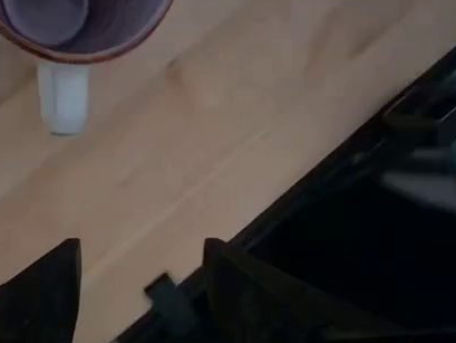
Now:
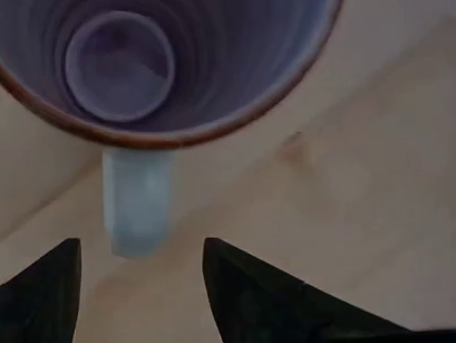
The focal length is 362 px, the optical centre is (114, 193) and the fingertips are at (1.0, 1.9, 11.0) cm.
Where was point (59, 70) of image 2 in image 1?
out of view
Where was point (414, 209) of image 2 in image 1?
[255, 115]
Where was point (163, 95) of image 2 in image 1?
[81, 22]
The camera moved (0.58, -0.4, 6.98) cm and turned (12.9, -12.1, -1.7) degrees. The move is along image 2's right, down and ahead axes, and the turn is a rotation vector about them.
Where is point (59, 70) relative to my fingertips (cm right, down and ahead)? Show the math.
Same point in image 1: out of view, so can't triangulate
Depth ≈ 16.8 cm
Right of the camera = (x - centre x) × depth / focal length = (59 - 114) × 16.8 / 362 = -2.6 cm
Down from the camera = (y - centre y) × depth / focal length = (70 - 193) × 16.8 / 362 = -5.7 cm
Offset = (right, down, depth) - fingertips = (-2.6, -5.7, 16.8) - (1.0, 1.9, 11.0) = (-3.6, -7.6, 5.8) cm
Between the fingers? no
